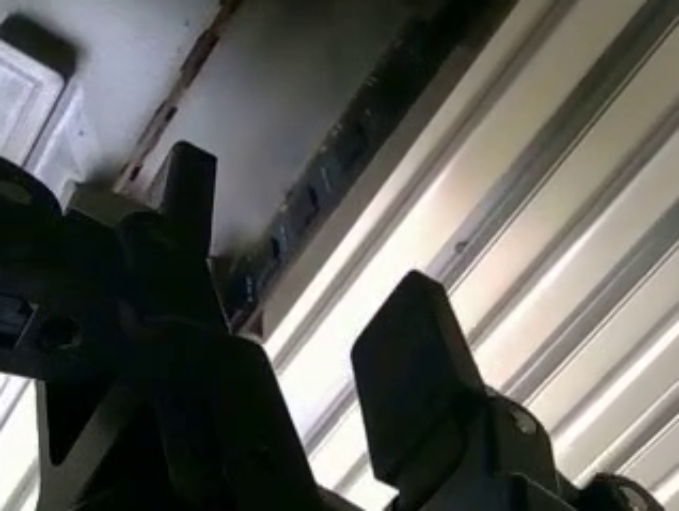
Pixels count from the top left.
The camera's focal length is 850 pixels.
The additional distance from the camera to point <487, 311>, beyond point <33, 159>, is 0.039 m.
Straight-line distance, point <487, 311> to point <235, 58>: 0.094 m.
Between point <590, 281> and point <22, 140>, the one closer to the camera is point <22, 140>.
The range from the camera to point <184, 22> is 0.177 m.
The camera is separated from point <494, 75> by 0.196 m.
Measured from the camera, point <235, 58> is 0.182 m away.
